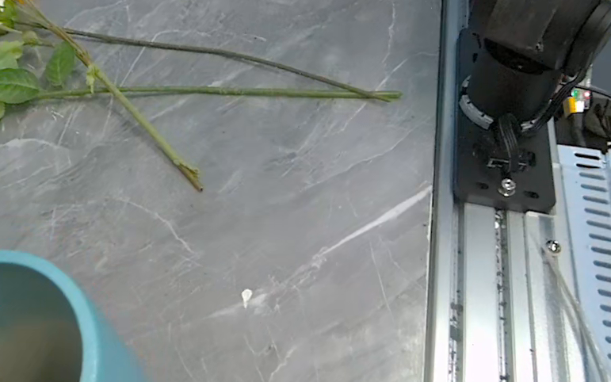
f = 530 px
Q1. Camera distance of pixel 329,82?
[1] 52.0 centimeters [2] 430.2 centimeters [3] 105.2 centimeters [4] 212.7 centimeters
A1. [1]

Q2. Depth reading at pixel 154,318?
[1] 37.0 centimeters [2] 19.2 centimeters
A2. [1]

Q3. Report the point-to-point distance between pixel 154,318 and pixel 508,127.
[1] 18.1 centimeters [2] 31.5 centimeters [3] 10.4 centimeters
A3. [2]

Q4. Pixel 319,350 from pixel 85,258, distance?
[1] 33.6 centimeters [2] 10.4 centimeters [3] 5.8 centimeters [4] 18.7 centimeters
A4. [4]

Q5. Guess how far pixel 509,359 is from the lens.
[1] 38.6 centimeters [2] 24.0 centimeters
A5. [1]

